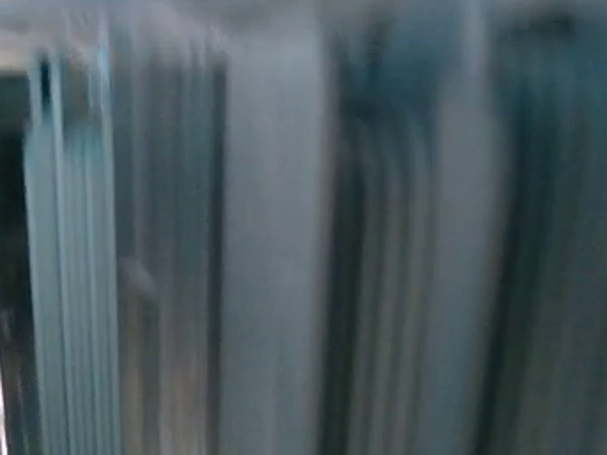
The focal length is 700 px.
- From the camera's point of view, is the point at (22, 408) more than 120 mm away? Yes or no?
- No
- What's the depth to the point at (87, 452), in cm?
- 6.9 cm
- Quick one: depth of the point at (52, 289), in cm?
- 6.9 cm
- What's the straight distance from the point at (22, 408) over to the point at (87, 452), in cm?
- 1.9 cm
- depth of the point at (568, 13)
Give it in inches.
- 3.7 in
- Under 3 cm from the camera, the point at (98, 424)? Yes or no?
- No
